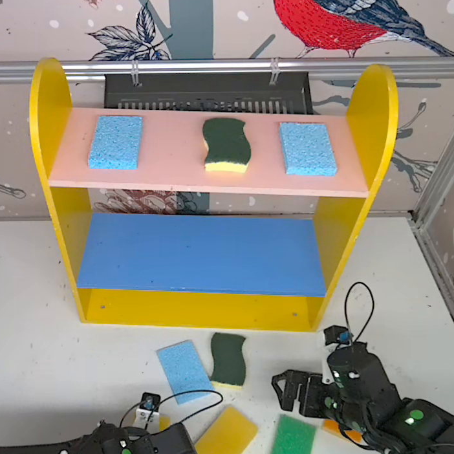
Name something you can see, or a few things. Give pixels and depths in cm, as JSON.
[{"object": "yellow shelf unit", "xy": [227, 269], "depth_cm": 95.0}]
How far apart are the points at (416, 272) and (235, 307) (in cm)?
46.1
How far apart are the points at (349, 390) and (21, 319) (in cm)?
70.5
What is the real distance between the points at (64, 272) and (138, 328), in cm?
21.5
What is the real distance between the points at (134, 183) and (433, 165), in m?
0.834
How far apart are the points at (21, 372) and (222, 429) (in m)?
0.423
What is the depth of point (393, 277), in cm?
111.4
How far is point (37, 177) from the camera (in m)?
0.716
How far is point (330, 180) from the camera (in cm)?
72.2
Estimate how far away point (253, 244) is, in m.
0.979
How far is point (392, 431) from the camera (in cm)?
58.8
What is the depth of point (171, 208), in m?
1.257
